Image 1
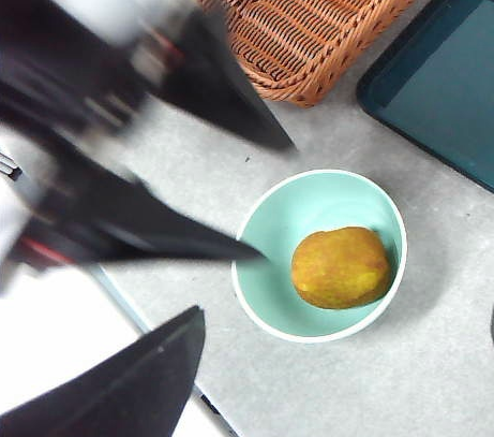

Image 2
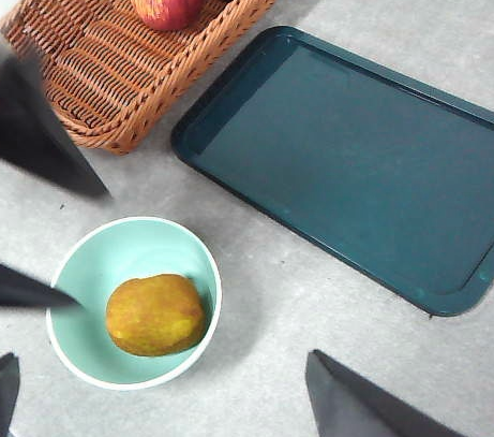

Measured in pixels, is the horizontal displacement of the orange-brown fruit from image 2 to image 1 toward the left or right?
right
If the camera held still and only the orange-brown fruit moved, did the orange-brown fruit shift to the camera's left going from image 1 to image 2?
yes
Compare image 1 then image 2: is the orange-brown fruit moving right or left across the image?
left
